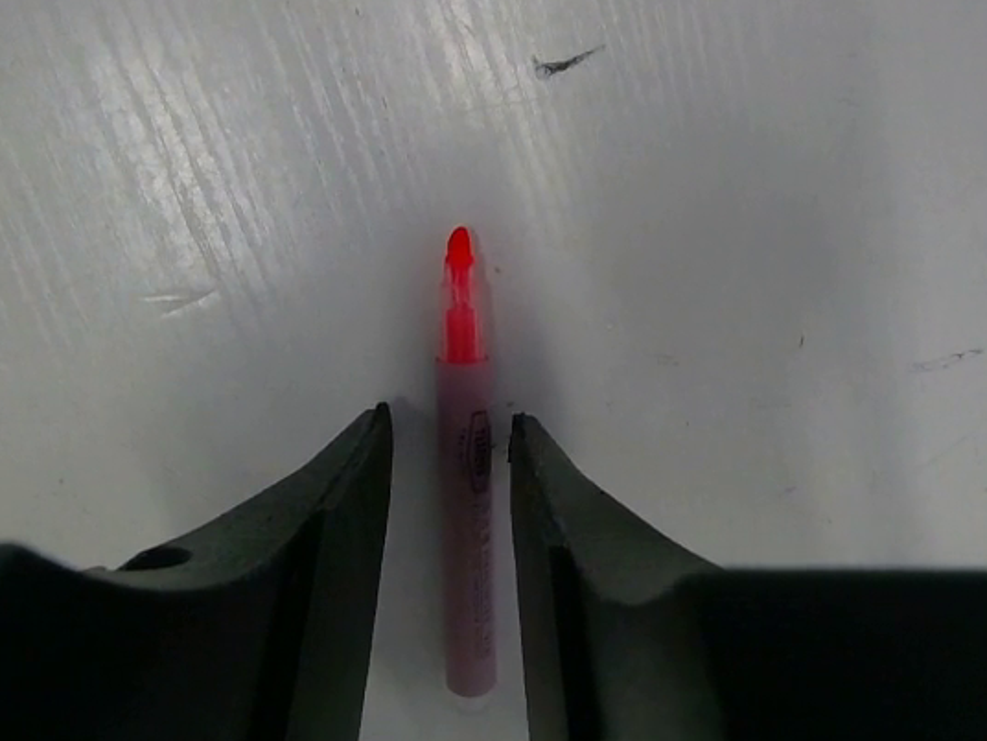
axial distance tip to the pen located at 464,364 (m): 0.01
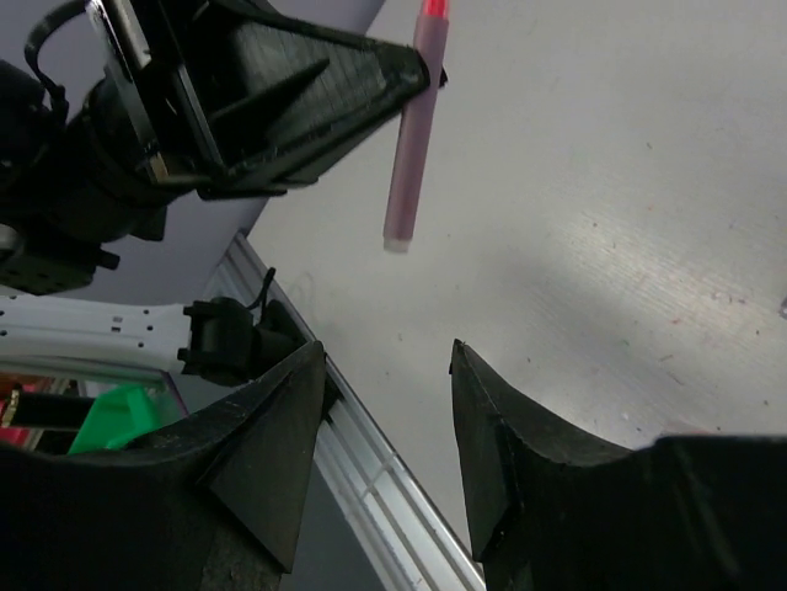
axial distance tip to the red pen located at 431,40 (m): 0.08
